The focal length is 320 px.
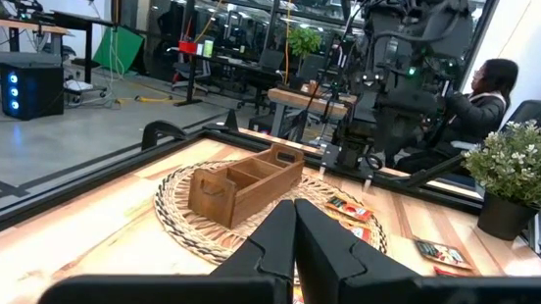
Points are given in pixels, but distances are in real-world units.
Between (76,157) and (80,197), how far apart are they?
236.4 cm

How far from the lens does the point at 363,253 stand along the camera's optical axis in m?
0.067

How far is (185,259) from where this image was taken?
36.5cm

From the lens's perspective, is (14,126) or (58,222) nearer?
(58,222)

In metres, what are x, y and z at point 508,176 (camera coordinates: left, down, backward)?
(-0.413, 0.042, -0.550)

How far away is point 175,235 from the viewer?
1.319 feet

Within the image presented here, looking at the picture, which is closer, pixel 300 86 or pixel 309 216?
pixel 309 216

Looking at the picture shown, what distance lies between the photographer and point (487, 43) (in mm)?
3526

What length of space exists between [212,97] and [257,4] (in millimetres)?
1539

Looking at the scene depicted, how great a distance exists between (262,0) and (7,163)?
11.128 ft

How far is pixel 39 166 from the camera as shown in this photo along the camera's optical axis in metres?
2.188

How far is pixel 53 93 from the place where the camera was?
310.6cm

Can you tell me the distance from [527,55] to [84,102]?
503.2cm

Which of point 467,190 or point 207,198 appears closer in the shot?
point 207,198

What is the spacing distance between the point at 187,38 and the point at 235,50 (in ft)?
2.188

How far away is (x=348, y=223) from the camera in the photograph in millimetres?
521

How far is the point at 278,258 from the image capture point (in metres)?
0.065

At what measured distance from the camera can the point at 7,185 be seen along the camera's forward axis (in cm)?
188.0

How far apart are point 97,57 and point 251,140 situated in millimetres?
4068

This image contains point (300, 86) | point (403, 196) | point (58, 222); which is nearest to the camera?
point (58, 222)

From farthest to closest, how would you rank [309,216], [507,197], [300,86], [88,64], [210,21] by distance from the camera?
[210,21] > [88,64] > [300,86] > [507,197] > [309,216]

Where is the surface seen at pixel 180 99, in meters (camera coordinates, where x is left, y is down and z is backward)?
(1.360, -0.793, -4.820)

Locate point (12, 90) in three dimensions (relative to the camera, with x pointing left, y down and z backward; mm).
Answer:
(2330, -553, -2821)
